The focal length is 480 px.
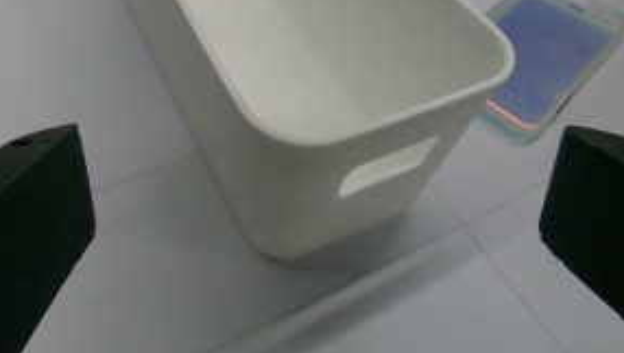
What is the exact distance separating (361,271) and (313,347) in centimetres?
4.1

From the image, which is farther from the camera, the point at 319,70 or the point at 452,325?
the point at 319,70

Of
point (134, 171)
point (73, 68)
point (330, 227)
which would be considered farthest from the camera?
point (73, 68)

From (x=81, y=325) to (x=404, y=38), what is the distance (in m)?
0.182

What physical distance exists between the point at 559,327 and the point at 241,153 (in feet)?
0.524

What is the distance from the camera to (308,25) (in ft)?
0.925

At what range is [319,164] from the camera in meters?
0.140

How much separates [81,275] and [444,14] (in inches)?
7.21

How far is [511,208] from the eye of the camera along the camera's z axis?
0.244 meters

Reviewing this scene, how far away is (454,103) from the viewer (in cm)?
14.9

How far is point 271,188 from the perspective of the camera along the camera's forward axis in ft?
0.508

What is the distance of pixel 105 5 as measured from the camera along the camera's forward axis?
296 millimetres

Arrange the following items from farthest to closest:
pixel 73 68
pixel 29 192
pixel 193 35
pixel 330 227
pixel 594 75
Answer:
pixel 594 75, pixel 73 68, pixel 330 227, pixel 193 35, pixel 29 192

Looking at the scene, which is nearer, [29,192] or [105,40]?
[29,192]

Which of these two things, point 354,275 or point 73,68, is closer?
point 354,275

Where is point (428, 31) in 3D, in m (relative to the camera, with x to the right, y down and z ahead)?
(0.047, -0.059, 0.194)

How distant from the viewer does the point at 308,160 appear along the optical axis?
5.36 inches

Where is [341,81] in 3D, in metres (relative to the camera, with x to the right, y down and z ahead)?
(0.016, -0.053, 0.269)

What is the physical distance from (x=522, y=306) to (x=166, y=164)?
0.179m

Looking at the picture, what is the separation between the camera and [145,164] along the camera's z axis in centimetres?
23.3

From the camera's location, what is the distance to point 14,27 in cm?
27.6

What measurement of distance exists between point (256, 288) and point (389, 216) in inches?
2.90

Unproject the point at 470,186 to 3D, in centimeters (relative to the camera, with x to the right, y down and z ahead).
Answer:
(8.1, 0.5, 24.8)
